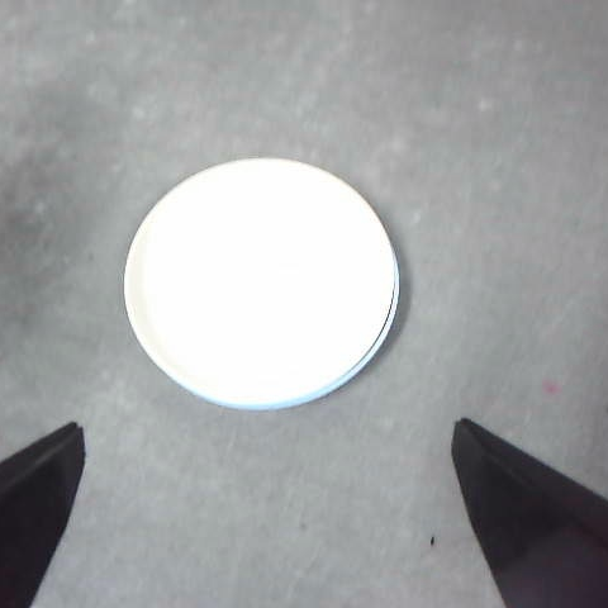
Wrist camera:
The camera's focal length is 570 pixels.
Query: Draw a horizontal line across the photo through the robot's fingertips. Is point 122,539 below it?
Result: yes
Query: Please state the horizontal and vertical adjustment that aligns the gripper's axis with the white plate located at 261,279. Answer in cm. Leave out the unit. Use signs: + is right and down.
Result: [-0.6, 7.7]
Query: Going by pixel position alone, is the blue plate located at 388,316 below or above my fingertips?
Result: above
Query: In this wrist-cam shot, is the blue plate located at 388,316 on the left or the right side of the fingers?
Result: right
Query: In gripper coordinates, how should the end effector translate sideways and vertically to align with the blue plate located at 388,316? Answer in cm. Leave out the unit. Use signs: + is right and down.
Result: [8.6, 8.6]
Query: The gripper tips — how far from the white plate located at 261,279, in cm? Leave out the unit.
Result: 34.1
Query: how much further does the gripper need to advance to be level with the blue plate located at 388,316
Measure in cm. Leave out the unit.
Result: 27.6
